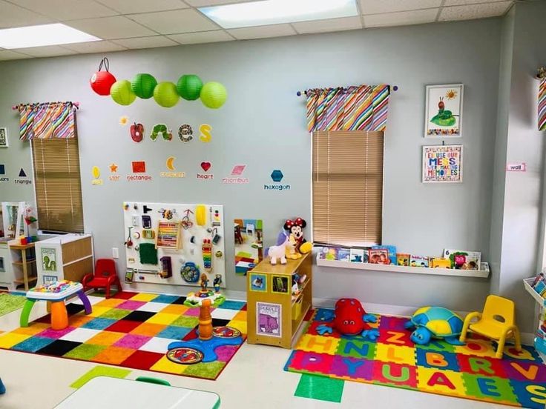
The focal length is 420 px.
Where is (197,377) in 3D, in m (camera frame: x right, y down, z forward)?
(-0.54, 1.24, 2.98)

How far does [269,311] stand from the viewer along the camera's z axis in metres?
3.42

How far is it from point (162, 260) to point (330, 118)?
241 centimetres

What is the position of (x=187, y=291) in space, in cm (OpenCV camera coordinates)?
(-96, 98, 466)

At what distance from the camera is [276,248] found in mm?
3715

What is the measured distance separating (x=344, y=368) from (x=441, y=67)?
2.67m

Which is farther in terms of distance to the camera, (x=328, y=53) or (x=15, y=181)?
(x=15, y=181)

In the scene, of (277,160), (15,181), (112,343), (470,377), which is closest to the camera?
(470,377)

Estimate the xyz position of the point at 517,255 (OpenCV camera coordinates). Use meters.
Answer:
(1.99, 0.42, 3.38)

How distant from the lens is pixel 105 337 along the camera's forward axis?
3652 mm

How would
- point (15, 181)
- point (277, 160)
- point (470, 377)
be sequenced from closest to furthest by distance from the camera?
1. point (470, 377)
2. point (277, 160)
3. point (15, 181)

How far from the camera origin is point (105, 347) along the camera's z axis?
11.3 feet

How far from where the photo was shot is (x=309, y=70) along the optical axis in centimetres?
399

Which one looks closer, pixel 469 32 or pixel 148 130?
pixel 469 32

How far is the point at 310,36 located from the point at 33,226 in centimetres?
399

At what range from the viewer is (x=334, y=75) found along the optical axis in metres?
3.93

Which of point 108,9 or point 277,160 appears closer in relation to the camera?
point 108,9

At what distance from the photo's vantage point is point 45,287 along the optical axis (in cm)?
397

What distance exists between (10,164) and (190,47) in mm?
2790

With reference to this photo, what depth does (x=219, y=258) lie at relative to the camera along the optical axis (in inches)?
177

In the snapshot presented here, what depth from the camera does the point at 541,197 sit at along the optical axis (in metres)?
3.31

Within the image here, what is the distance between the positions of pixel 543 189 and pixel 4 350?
458 cm

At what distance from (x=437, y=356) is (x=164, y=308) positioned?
2640 millimetres
